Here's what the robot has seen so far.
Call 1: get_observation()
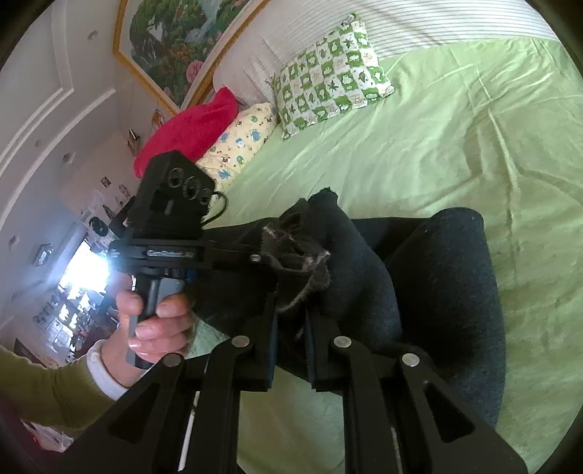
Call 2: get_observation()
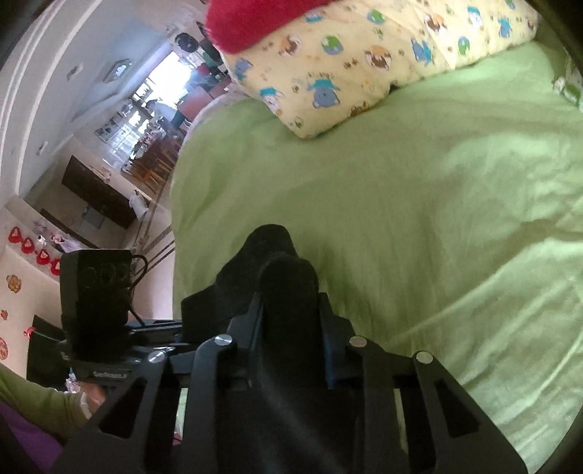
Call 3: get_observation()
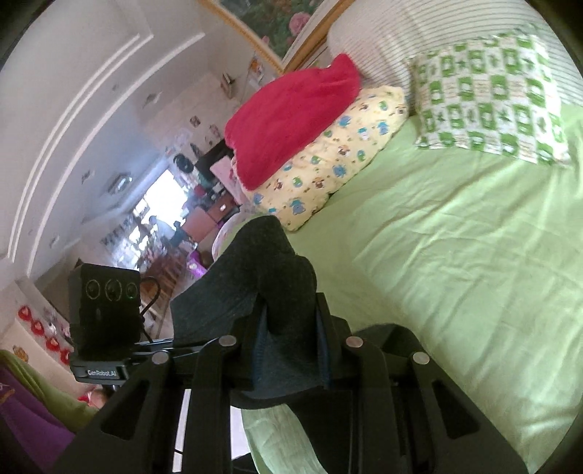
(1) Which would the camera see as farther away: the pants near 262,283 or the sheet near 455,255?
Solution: the sheet
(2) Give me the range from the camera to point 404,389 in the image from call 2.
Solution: 6.2 cm
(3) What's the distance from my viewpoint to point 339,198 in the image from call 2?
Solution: 18.3 cm
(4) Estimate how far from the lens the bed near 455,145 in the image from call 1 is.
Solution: 18.6 cm
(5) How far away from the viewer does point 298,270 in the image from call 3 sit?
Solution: 11.1 cm
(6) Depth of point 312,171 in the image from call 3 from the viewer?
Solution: 51.3 cm
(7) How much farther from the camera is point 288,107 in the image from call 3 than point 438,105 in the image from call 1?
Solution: 24.3 cm
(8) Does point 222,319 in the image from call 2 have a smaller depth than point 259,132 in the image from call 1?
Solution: yes
